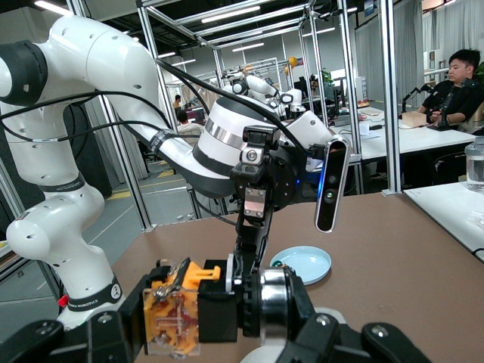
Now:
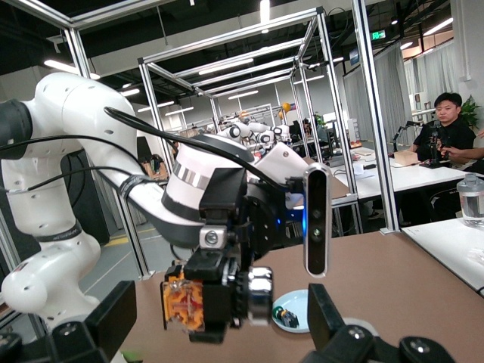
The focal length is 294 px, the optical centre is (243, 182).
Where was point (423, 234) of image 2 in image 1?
[424, 196]
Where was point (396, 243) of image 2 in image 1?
[397, 204]
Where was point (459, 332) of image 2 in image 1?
[450, 290]
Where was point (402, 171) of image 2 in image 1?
[409, 133]
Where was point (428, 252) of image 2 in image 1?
[428, 214]
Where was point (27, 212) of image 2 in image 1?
[29, 162]
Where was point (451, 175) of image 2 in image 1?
[459, 139]
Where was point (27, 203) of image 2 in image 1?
[28, 152]
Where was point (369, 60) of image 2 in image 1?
[388, 11]
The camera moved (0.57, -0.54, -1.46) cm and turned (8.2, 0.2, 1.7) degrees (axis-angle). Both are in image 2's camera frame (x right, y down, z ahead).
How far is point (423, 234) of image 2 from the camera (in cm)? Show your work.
Match in image 1: (424, 196)
Lens distortion: small
Corrected for the turn = (424, 196) rotated by (-8.2, -0.2, -1.7) degrees = (426, 233)
Shift in x = 426 - 423 = 3 px, too small to triangulate
Depth by eye ≈ 115.4 cm
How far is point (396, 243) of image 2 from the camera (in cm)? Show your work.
Match in image 1: (397, 204)
Lens distortion: small
Corrected for the turn = (397, 204) rotated by (-8.2, -0.2, -1.7) degrees = (400, 242)
Shift in x = 400 - 396 = 4 px, too small to triangulate
Depth by eye ≈ 112.8 cm
